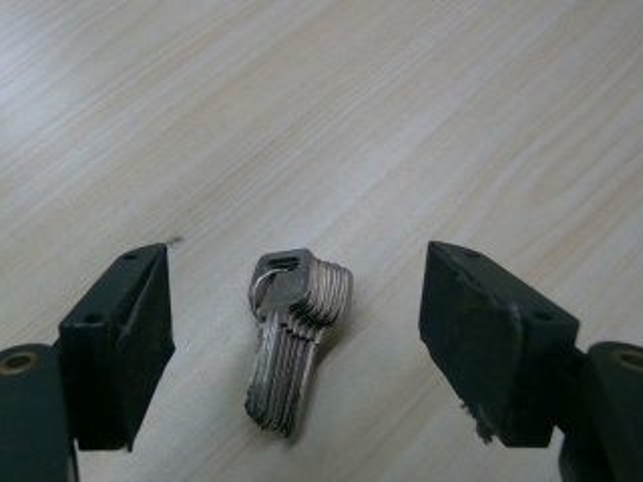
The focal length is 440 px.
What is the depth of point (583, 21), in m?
0.180
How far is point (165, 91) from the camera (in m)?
0.192
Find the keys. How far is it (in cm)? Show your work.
Position in the image: (294, 336)
Edges: (247, 415), (314, 258)
Apparent span = sqrt((314 - 247)**2 + (415 - 258)**2) = 171 px
Real span ~ 4.9 cm
Depth = focal length * real span / apparent span = 440 * 4.9 / 171 = 12.6 cm
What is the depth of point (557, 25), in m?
0.180
